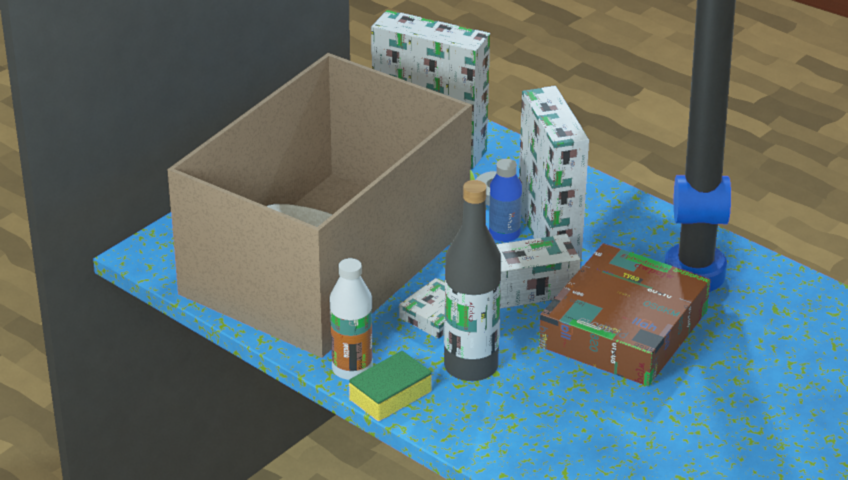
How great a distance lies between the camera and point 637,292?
2.94 m

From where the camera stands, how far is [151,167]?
130.11 inches

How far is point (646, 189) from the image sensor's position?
463.7 centimetres

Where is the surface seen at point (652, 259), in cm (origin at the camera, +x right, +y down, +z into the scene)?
(33.0, 2.8, 300.7)

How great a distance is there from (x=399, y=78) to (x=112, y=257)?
53.2 cm

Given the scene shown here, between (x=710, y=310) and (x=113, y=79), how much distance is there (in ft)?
3.15

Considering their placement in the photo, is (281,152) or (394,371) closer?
(394,371)

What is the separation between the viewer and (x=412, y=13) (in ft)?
17.27

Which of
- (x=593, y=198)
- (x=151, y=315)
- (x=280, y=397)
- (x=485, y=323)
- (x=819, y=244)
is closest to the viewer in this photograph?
(x=485, y=323)

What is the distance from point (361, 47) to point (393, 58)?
189.8cm

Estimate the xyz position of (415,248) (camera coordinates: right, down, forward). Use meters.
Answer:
(-0.012, 0.012, 3.045)

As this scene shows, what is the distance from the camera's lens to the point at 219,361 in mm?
3653

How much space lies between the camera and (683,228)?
9.873 feet

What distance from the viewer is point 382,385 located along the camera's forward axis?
2813 mm

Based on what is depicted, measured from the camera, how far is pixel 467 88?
321.5 cm

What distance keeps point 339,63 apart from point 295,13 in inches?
12.42

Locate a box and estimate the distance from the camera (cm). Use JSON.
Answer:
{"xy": [624, 314], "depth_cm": 290.2}

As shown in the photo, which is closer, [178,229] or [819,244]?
[178,229]
